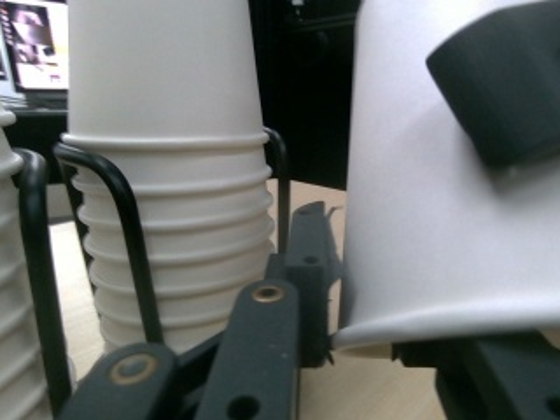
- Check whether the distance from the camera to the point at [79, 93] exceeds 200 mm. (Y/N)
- N
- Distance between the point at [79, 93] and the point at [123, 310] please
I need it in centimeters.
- 8.7 cm
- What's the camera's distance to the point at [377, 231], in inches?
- 3.0 in
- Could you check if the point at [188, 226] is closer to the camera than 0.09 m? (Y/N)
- N
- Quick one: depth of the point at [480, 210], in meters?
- 0.060 m
